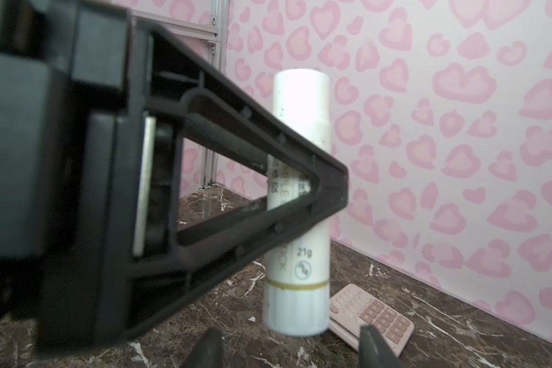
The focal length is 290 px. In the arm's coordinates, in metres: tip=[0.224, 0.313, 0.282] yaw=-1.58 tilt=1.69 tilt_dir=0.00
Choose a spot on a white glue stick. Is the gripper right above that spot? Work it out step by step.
White glue stick: pixel (296, 298)
Where the gripper would land: (283, 337)
Offset right in the picture: about 0.004 m
Offset up in the picture: about 0.008 m
Picture right, in the arm's axes = (cos(yaw), sin(yaw)) = (cos(-1.58), sin(-1.58)) = (-0.009, -1.000)
Picture up, in the arm's axes = (-sin(yaw), cos(yaw)) = (1.000, -0.009)
Move = offset right * picture right + offset up * picture up = 0.004 * (-0.009, -1.000) + 0.008 * (1.000, -0.009) = (0.008, -0.004) m
New position = tip + move = (0.224, 0.313) + (0.008, -0.004) = (0.232, 0.309) m
Length of the move = sqrt(0.008^2 + (-0.004)^2) = 0.009 m
Lined up (within 0.02 m)? 0.009 < 0.02, so yes
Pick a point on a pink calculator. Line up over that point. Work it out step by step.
Pink calculator: pixel (357, 309)
Where the gripper would land: (283, 337)
Offset right in the picture: about 0.148 m
Offset up in the picture: about 0.286 m
Picture right, in the arm's axes = (cos(yaw), sin(yaw)) = (cos(-1.58), sin(-1.58)) = (-0.009, -1.000)
Picture up, in the arm's axes = (-sin(yaw), cos(yaw)) = (1.000, -0.009)
Move = offset right * picture right + offset up * picture up = 0.148 * (-0.009, -1.000) + 0.286 * (1.000, -0.009) = (0.285, -0.151) m
New position = tip + move = (0.224, 0.313) + (0.285, -0.151) = (0.509, 0.162) m
Length of the move = sqrt(0.285^2 + (-0.151)^2) = 0.323 m
Lined up before the move (within 0.02 m)? 0.323 >= 0.02, so no
